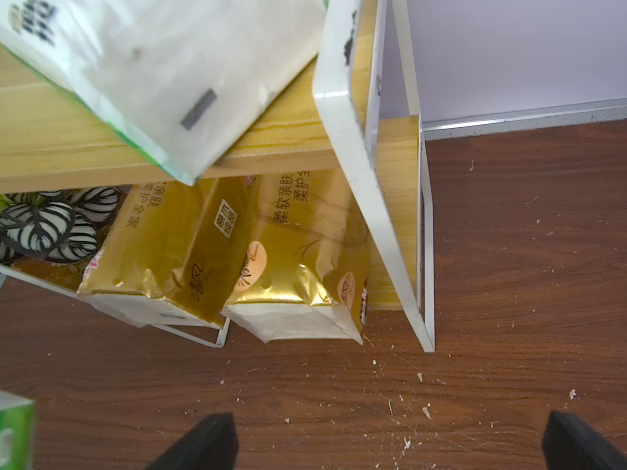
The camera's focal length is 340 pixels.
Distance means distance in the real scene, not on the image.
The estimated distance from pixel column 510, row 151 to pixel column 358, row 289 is 40.0 cm.
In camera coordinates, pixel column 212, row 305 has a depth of 26.6 cm.
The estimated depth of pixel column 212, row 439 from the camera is 9.6 cm.
